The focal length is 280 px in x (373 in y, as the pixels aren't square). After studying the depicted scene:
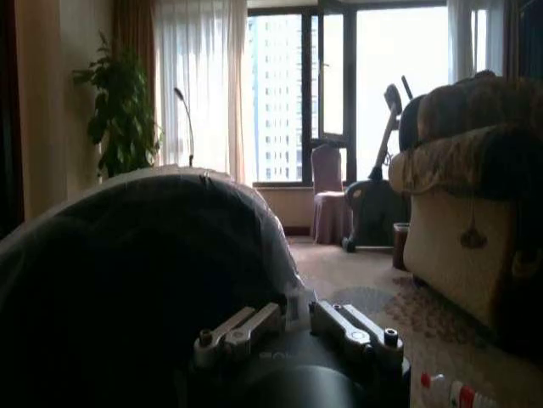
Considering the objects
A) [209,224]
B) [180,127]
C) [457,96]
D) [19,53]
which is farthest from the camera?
[180,127]

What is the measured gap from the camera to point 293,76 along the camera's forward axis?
145.18 inches

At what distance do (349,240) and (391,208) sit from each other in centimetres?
47.9

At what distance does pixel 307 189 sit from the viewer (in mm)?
3565

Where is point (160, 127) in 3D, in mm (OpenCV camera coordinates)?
(-1468, -784, 3561)

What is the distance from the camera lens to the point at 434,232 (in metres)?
1.494

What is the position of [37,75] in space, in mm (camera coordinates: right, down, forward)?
(-2269, -959, 2632)

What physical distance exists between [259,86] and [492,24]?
2.940 meters

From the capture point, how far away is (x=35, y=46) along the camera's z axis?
2.623m

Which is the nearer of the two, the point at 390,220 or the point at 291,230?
the point at 390,220

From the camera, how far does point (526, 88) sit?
1.574 metres

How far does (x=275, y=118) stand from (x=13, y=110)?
2731 mm

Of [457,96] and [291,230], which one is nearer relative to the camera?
[457,96]

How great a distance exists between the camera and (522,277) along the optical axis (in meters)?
1.019

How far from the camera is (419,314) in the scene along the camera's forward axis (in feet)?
4.428

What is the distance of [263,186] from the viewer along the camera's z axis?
3557mm

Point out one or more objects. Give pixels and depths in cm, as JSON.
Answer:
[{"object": "trash bin", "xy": [127, 280], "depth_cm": 21.6}]

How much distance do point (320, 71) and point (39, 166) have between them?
3096 millimetres
